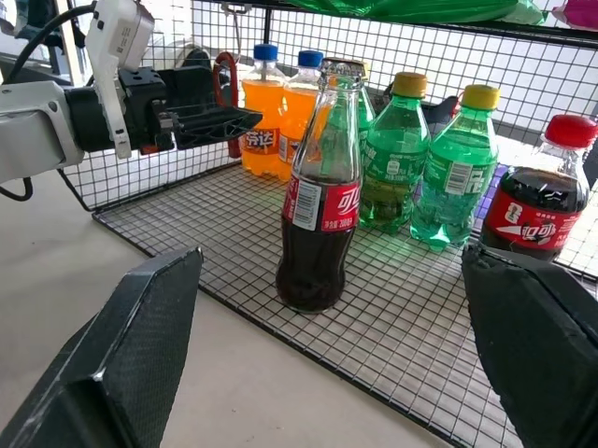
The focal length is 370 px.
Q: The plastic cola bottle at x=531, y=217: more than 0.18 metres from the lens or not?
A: yes
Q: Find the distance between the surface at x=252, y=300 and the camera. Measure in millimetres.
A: around 298 millimetres
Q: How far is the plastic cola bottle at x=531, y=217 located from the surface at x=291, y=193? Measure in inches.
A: around 7.0 inches
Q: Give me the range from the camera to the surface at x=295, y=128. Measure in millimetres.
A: around 437 millimetres
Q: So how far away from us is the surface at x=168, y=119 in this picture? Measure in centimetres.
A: around 28.2 centimetres
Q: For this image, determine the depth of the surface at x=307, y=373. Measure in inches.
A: around 9.7 inches
